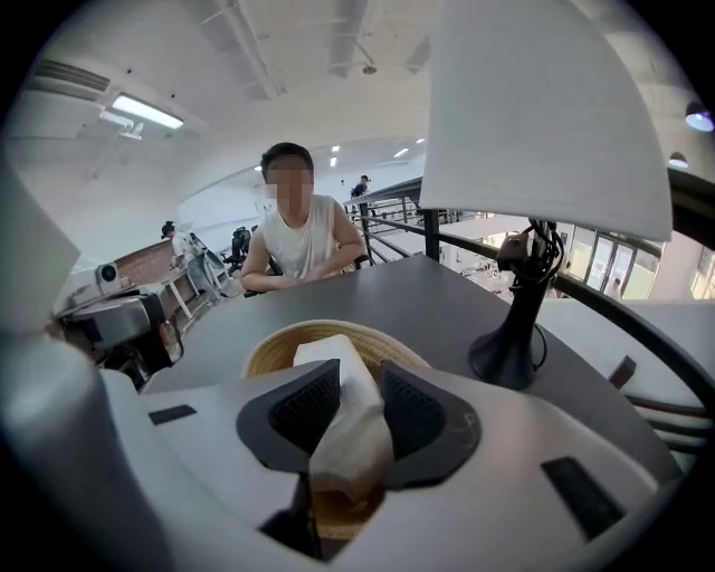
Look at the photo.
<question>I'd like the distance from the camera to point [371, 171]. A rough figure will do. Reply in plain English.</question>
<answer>Relative to the camera, point [371, 171] sits at a depth of 399 cm.</answer>
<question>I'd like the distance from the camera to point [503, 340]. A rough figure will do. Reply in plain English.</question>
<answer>Relative to the camera, point [503, 340] sits at a depth of 16 cm.</answer>
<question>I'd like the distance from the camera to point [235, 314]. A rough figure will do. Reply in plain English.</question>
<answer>Relative to the camera, point [235, 314] sits at a depth of 45 cm.</answer>
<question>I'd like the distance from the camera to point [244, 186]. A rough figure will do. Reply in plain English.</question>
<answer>Relative to the camera, point [244, 186] sits at a depth of 389 cm.</answer>
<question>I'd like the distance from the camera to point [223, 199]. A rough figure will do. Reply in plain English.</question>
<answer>Relative to the camera, point [223, 199] sits at a depth of 343 cm.</answer>
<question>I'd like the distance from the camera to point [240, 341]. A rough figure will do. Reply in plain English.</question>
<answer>Relative to the camera, point [240, 341] sits at a depth of 33 cm.</answer>
